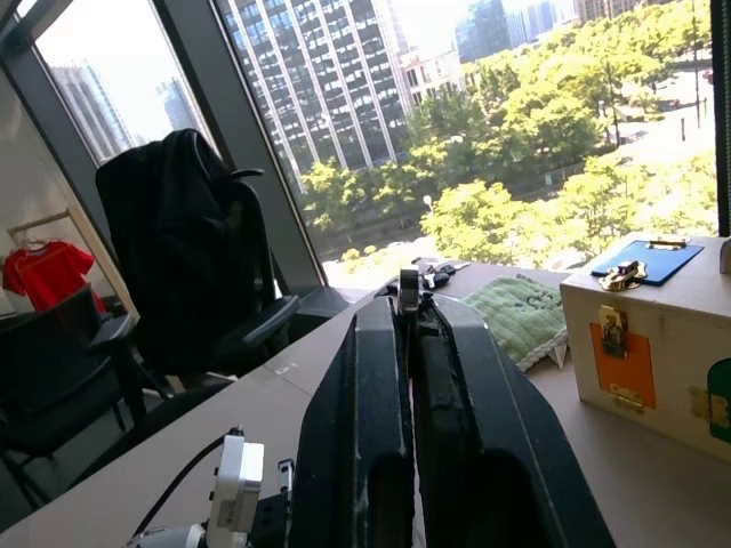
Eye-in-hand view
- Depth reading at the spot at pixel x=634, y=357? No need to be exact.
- approx. 36 centimetres
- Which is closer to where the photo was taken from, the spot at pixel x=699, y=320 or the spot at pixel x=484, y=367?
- the spot at pixel x=484, y=367
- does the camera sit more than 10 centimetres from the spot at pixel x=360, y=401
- nope
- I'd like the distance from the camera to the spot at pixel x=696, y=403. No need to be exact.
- approx. 33 centimetres
